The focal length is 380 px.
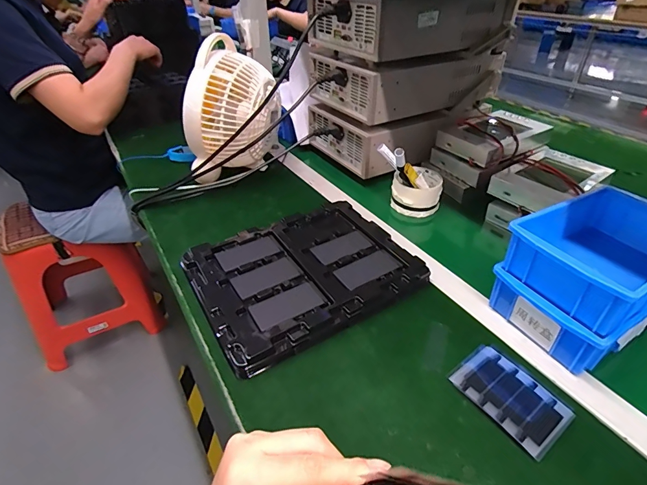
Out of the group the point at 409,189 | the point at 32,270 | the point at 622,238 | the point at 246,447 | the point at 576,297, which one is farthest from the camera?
the point at 32,270

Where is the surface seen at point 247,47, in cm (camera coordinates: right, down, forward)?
(-15.3, -39.7, 75.6)

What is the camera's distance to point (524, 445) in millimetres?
347

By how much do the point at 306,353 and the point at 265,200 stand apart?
35.4 centimetres

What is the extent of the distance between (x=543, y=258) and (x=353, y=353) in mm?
230

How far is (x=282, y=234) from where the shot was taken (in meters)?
0.573

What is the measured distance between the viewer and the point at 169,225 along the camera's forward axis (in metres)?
0.630

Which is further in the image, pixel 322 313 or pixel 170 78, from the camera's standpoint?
pixel 170 78

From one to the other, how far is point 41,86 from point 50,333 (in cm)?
79.8

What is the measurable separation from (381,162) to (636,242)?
41.8 cm

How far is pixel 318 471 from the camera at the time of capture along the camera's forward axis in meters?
0.209

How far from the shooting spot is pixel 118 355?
142.0 cm

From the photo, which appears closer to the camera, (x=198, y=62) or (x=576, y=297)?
(x=576, y=297)

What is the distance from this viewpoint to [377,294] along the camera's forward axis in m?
0.474

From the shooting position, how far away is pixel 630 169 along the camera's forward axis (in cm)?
81.0

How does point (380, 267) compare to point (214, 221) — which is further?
point (214, 221)

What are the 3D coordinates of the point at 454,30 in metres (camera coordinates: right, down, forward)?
(0.237, -0.381, 0.659)

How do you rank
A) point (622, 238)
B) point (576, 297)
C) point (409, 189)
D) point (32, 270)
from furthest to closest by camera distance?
point (32, 270)
point (409, 189)
point (622, 238)
point (576, 297)

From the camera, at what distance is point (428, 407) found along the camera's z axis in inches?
15.01

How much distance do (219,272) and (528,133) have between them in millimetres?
610

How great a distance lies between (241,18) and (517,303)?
70.6 centimetres

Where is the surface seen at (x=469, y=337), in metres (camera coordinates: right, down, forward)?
(0.176, 0.113, 0.454)

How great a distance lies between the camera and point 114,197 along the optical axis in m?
1.011
